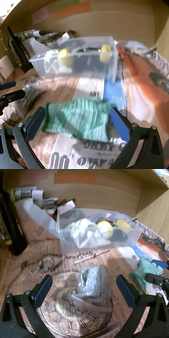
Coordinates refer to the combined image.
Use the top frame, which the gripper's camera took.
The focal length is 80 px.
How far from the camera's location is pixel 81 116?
10.9 cm

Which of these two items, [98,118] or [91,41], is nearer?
[98,118]

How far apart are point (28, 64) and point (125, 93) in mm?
426

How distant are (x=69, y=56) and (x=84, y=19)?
0.28 meters

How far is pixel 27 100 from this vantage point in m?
0.15

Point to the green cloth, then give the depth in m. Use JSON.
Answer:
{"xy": [78, 118], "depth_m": 0.108}

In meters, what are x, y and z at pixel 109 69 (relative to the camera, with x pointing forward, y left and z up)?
(0.174, -0.057, 0.034)

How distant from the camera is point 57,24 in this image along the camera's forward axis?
339mm

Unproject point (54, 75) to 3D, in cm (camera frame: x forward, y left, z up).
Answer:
(23.9, 9.4, 2.8)

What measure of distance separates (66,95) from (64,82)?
4.7 cm

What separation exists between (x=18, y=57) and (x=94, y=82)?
1.230 ft

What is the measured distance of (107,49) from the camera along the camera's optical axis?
199mm

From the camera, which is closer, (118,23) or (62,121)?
(62,121)

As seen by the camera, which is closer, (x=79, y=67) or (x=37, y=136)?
(x=37, y=136)

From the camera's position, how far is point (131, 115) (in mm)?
116

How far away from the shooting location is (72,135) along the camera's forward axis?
3.71 inches

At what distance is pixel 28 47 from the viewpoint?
0.29 metres

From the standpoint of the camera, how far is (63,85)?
0.20 meters
